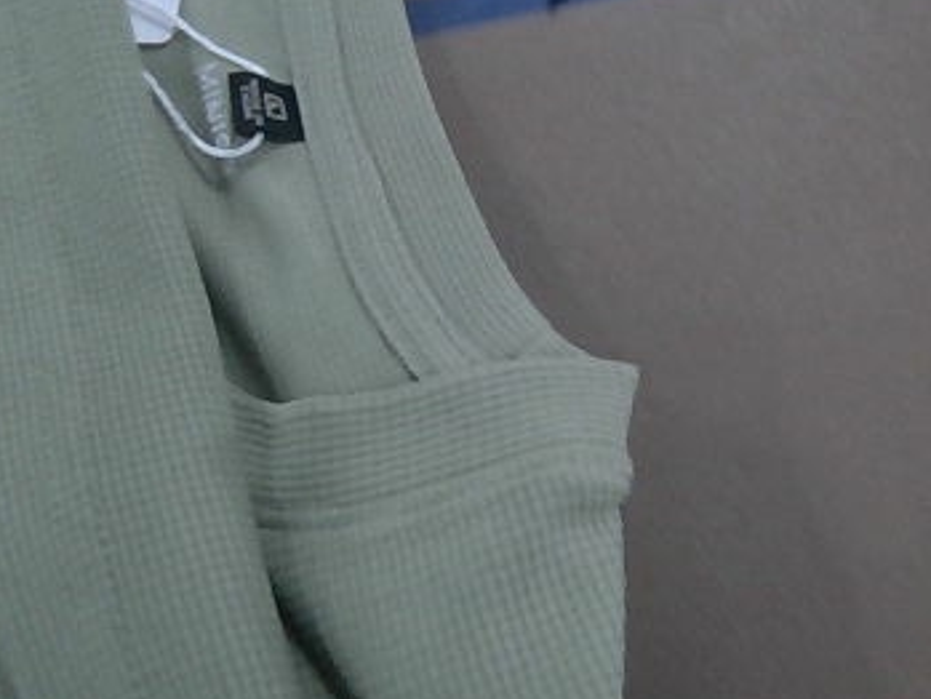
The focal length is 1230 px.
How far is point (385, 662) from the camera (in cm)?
18.0
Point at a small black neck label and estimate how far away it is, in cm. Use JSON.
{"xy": [265, 105], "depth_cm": 24.5}
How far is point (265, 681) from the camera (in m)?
0.181
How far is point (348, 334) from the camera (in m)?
0.225
